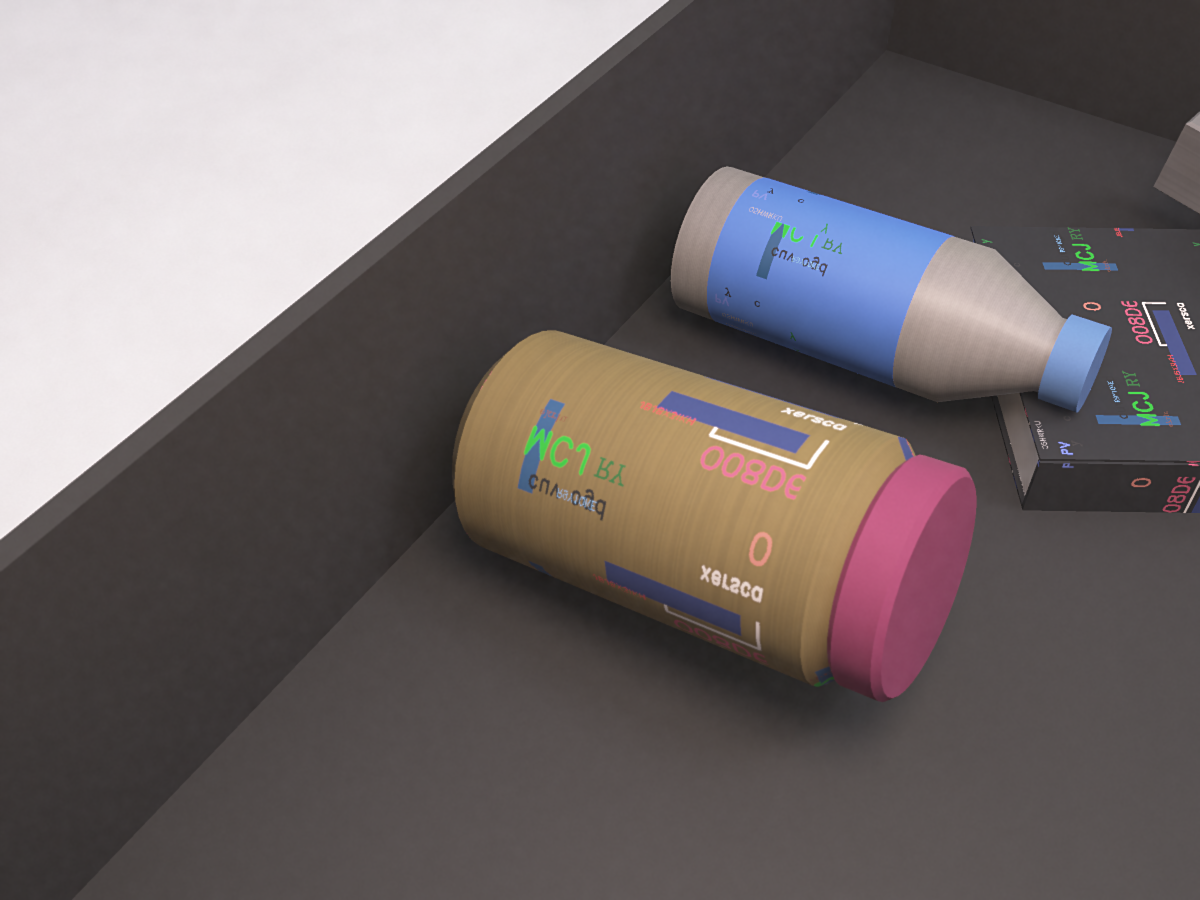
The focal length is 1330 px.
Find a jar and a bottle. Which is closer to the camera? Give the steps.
Jar: at (716, 510), depth ~ 34.4 cm
Bottle: at (876, 295), depth ~ 44.3 cm
Comparison: 34.4 < 44.3
Closer to the camera: jar
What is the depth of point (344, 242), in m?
0.55
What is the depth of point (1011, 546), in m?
0.44
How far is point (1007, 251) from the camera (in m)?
0.51
